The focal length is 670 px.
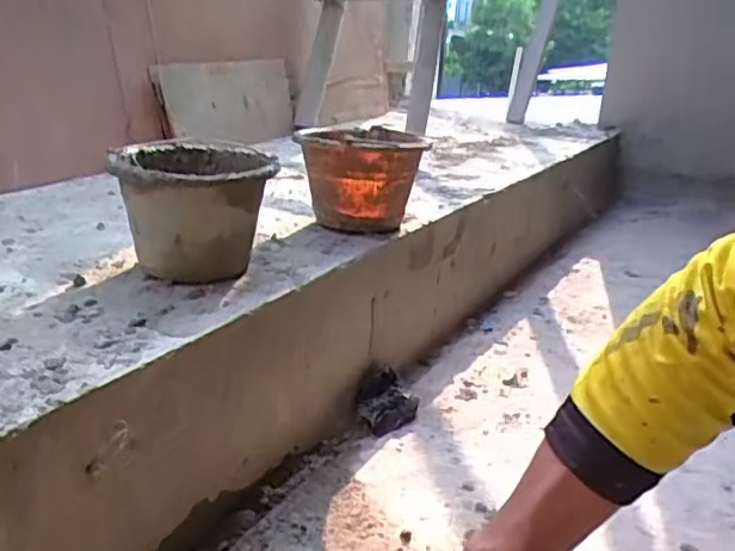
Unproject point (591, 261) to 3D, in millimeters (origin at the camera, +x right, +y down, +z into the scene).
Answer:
(616, -38, 1840)

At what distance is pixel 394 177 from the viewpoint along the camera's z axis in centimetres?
112.2

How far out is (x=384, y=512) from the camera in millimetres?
915

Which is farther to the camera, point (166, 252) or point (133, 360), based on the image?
point (166, 252)

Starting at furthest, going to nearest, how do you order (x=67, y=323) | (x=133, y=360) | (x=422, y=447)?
(x=422, y=447) → (x=67, y=323) → (x=133, y=360)

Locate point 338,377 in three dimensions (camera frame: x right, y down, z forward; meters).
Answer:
(-0.047, 0.163, 1.070)

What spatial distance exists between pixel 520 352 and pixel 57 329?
88.2 centimetres

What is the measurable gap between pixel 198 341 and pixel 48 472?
212 millimetres

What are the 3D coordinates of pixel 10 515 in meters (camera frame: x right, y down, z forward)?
(-0.338, 0.227, 0.632)

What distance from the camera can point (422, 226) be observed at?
4.077 ft

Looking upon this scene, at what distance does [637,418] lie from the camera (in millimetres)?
376

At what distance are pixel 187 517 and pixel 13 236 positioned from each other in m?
0.586

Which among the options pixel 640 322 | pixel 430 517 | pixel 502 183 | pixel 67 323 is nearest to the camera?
pixel 640 322

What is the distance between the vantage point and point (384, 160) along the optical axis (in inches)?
43.07

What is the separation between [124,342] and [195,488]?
21.6 cm

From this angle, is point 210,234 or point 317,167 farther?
point 317,167

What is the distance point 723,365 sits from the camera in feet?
1.167

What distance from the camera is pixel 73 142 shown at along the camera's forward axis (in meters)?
1.666

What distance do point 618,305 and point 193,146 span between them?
1.084m

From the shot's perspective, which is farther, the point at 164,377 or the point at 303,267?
the point at 303,267

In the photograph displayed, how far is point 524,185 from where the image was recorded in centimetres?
167.9

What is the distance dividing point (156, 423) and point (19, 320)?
0.238 meters

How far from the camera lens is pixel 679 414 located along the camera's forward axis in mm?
372
